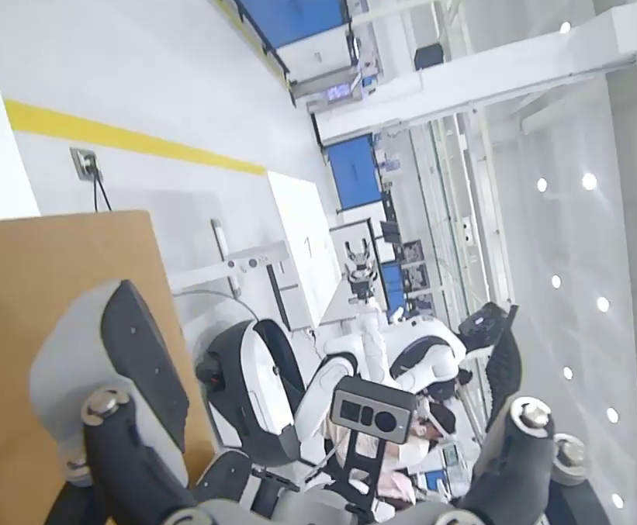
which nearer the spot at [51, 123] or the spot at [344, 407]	The spot at [344, 407].
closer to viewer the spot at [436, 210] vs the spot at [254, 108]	The spot at [254, 108].
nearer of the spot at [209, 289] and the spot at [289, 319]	The spot at [209, 289].
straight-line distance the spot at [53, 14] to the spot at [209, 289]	4.3 feet.
